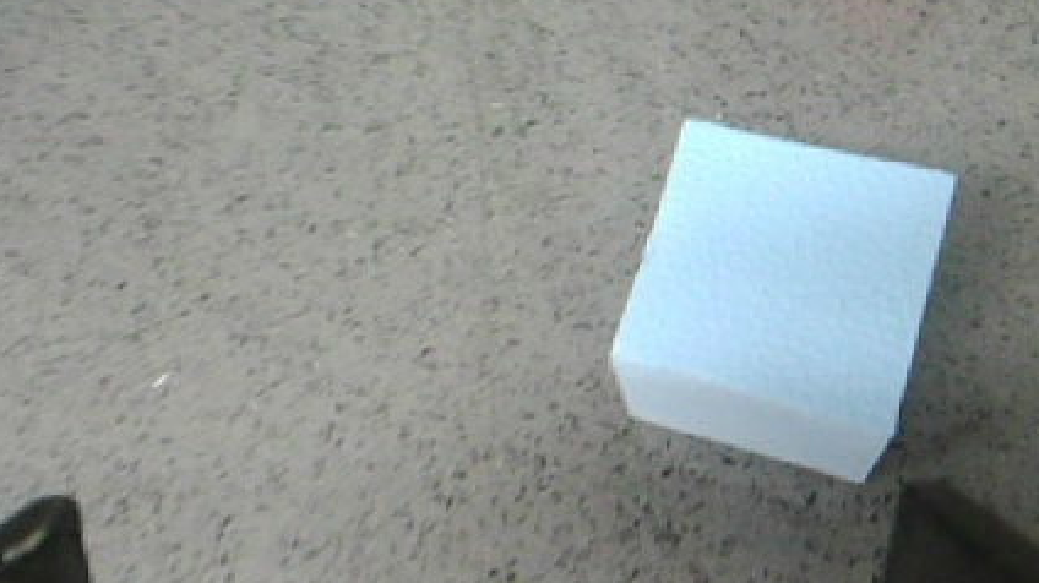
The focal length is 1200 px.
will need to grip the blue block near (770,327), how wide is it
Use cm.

5.8 centimetres.

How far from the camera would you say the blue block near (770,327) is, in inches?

10.1 inches.

